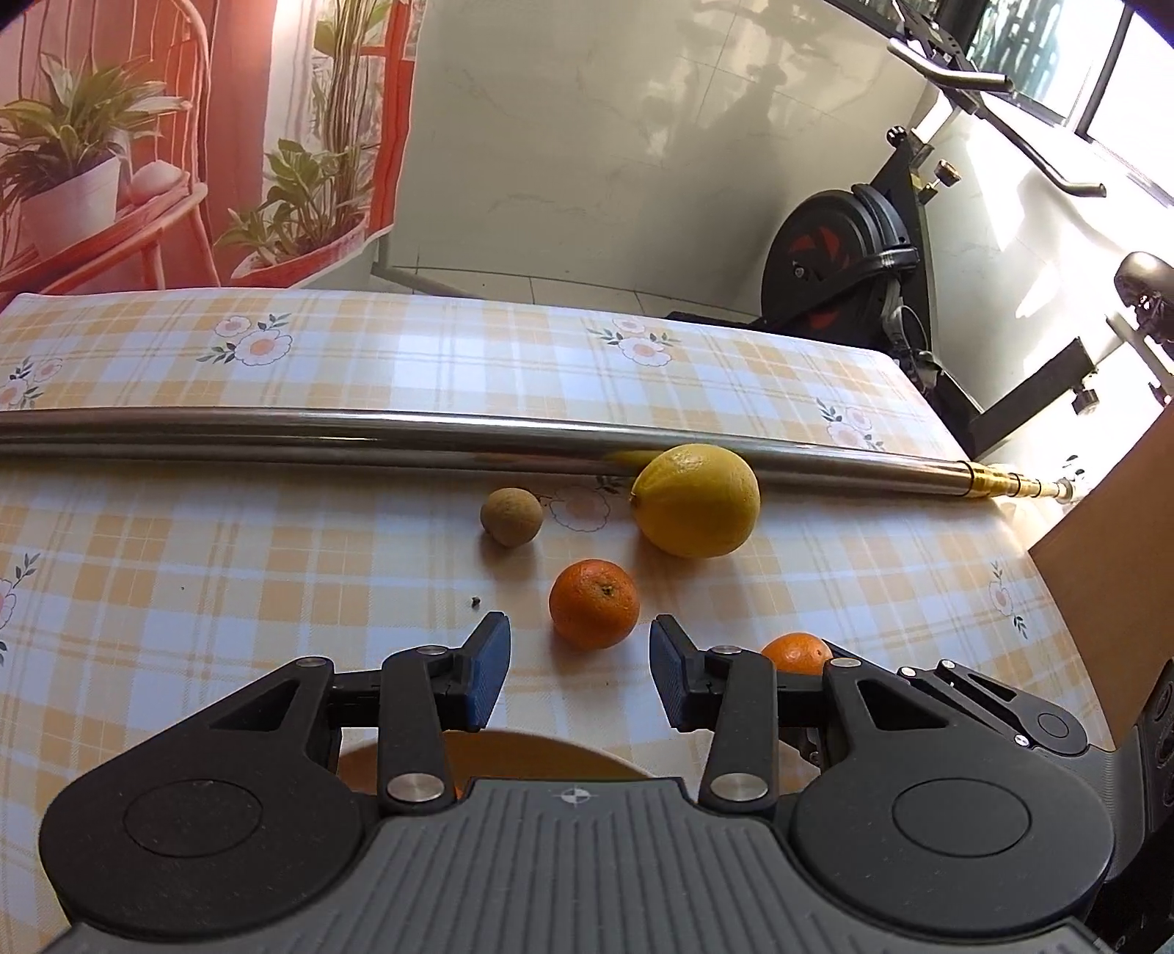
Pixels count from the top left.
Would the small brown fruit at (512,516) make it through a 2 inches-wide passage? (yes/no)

yes

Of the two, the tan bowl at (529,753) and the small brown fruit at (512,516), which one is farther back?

small brown fruit

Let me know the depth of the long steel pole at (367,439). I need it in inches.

9.8

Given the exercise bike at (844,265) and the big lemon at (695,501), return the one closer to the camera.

big lemon

